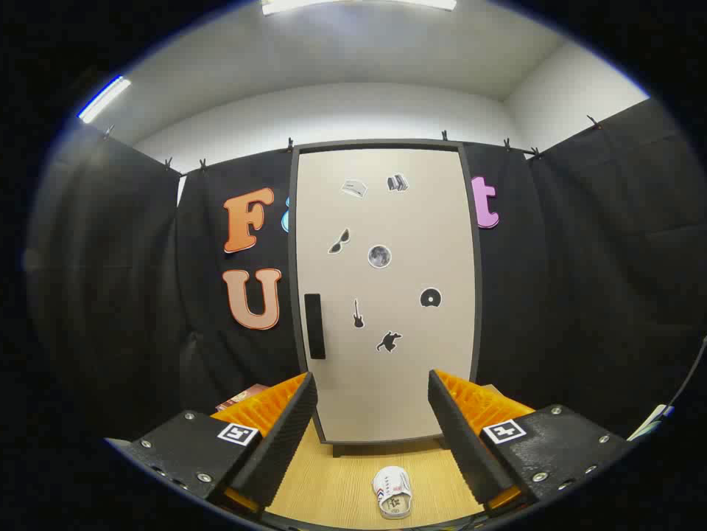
- Is it more than 50cm from the camera to the spot at (x=274, y=339)? True or false?
- True.
- What's the z-distance of the spot at (x=470, y=149) from the camera?
- 100.8cm.
- Is the spot at (x=261, y=148) nearer the camera than the spot at (x=451, y=355), or is it the reverse?
- The spot at (x=451, y=355).
- Is the spot at (x=304, y=439) nearer to the point the photo was taken from than the spot at (x=235, y=296)? True or false?
- True.
- depth of the spot at (x=428, y=151)
- 46.3cm.
- Determine the distance from the spot at (x=428, y=151) to the spot at (x=235, y=296).
- 100.3cm.
